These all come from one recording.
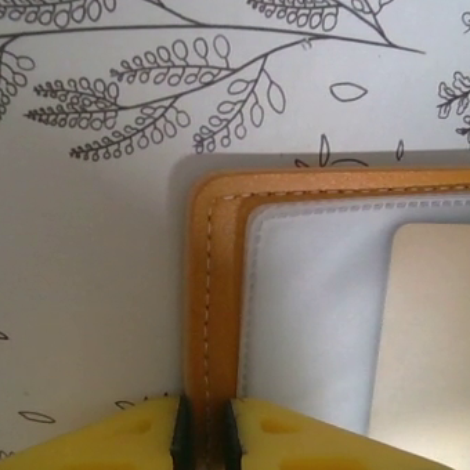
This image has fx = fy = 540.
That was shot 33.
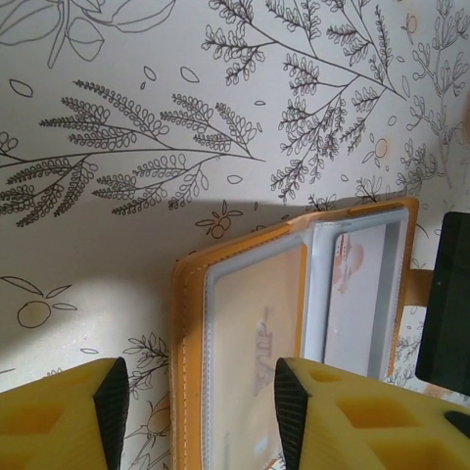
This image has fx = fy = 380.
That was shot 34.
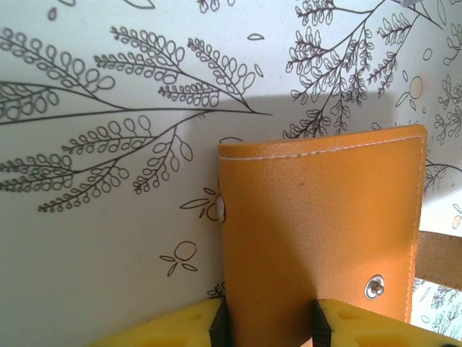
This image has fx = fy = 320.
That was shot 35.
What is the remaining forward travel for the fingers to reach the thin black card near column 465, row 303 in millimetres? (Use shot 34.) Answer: about 72 millimetres
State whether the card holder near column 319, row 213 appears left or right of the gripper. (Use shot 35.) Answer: right
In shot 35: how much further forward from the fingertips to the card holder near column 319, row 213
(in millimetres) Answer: about 5 millimetres
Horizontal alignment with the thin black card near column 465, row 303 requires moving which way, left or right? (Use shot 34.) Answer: right
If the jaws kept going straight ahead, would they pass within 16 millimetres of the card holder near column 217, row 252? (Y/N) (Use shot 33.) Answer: N
